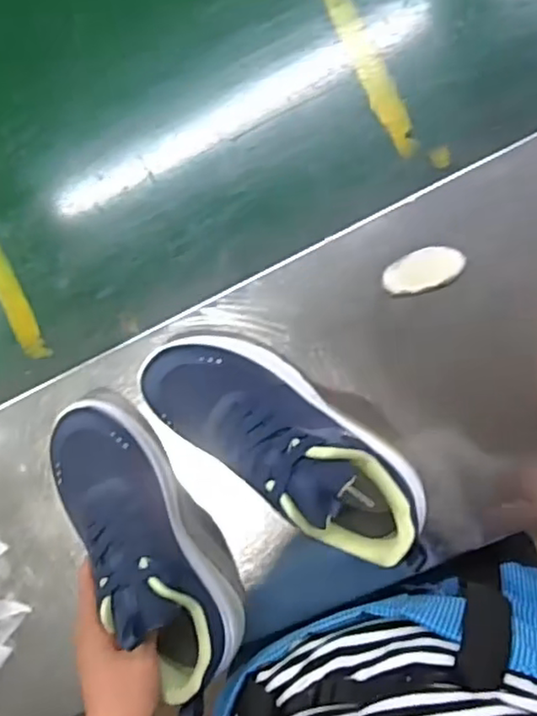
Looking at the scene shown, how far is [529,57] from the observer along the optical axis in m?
0.54

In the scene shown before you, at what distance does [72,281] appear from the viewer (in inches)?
22.12

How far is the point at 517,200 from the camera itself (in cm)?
52.3

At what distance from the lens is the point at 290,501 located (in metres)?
0.43

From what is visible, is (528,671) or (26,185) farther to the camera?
(26,185)

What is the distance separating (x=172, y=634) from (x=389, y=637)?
171 millimetres

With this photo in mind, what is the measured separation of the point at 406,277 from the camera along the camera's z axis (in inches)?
20.13

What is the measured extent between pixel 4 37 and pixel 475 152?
38.7cm

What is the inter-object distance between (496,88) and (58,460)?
444 millimetres

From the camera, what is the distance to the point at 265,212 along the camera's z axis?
54.0cm

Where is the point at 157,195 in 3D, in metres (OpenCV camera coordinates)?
(-0.094, -0.134, 0.552)

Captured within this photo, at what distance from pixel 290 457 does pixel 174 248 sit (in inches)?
8.57

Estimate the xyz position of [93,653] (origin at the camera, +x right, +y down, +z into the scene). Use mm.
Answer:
(-117, 198, 425)

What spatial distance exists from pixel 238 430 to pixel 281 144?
0.796 ft

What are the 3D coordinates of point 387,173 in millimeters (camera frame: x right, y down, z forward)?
(92, -144, 536)

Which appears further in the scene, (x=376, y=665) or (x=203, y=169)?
(x=203, y=169)

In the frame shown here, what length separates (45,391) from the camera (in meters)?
0.54

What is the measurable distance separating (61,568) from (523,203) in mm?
470

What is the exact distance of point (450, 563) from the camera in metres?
0.55

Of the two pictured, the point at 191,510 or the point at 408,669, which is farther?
the point at 191,510

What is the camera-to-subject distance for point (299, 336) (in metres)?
0.53
